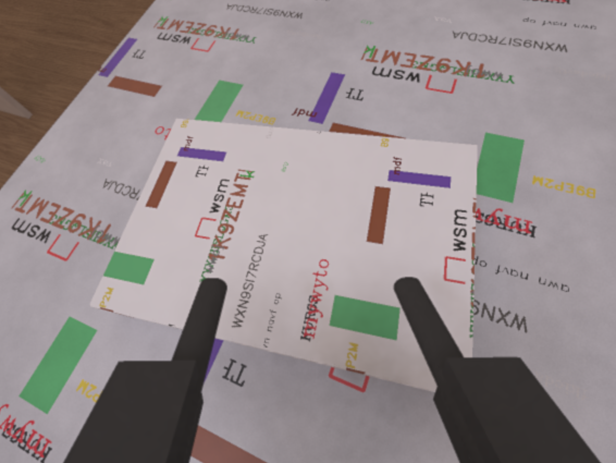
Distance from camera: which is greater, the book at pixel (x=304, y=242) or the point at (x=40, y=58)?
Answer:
point at (x=40, y=58)
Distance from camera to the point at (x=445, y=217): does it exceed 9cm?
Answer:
Yes
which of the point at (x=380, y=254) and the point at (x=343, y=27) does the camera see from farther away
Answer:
point at (x=343, y=27)
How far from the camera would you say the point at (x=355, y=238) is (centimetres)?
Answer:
21.2
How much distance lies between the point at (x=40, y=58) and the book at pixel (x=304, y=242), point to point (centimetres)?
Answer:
259.4
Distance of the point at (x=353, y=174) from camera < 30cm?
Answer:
Yes
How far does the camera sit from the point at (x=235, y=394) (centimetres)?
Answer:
21.0
